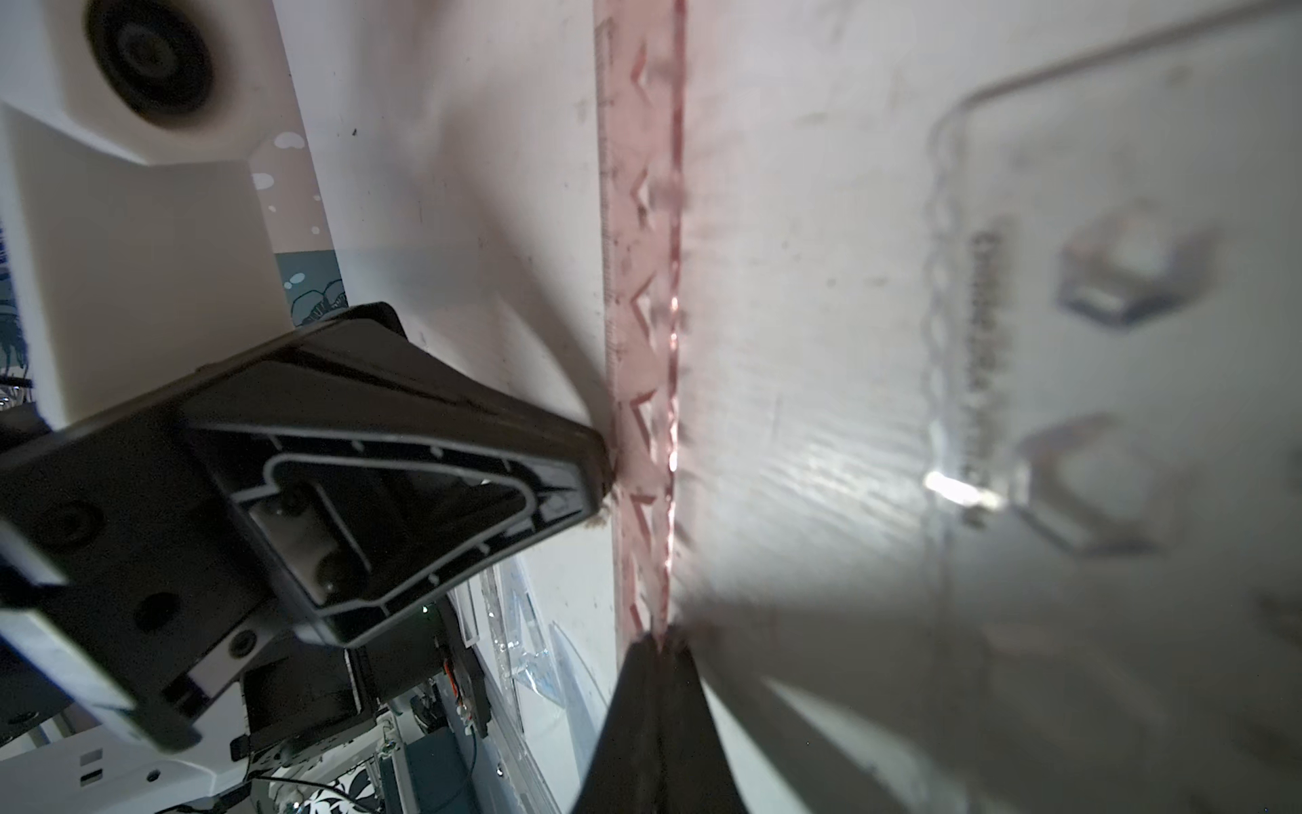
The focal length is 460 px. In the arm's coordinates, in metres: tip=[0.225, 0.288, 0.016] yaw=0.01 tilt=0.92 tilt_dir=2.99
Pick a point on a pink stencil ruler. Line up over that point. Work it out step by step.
Pink stencil ruler: pixel (648, 433)
Going straight down, the gripper lands at: (683, 644)
Gap right in the picture: about -0.008 m
Gap up in the picture: about 0.045 m
Picture right, in the arm's axes = (cos(yaw), sin(yaw)) = (cos(0.01), sin(0.01)) = (1.000, 0.010)
Picture up, in the arm's axes = (-sin(yaw), cos(yaw)) = (-0.010, 1.000)
Move = gap right * picture right + gap up * picture up = -0.008 * (1.000, 0.010) + 0.045 * (-0.010, 1.000) = (-0.008, 0.045) m
Target = tip + move = (0.225, 0.288) + (-0.008, 0.045) = (0.217, 0.333) m
Distance to move = sqrt((-0.008)^2 + 0.045^2) = 0.046 m
Lined up before the move (within 0.02 m)? 0.046 >= 0.02, so no
